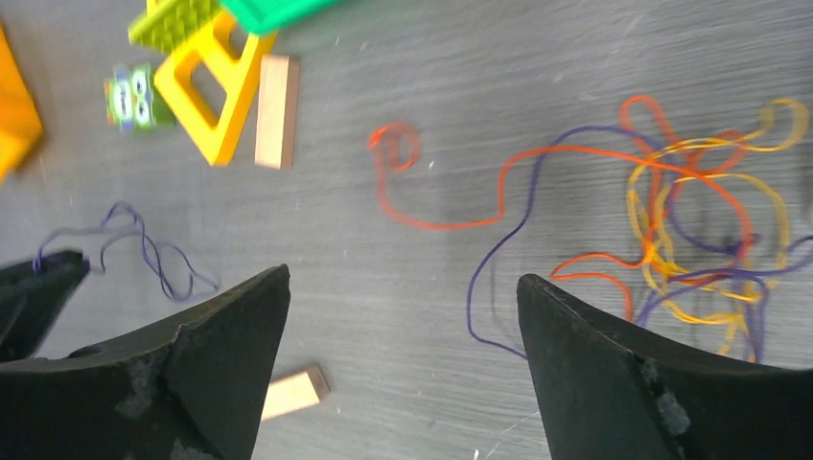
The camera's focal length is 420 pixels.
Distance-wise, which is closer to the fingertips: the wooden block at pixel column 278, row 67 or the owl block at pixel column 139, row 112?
the wooden block
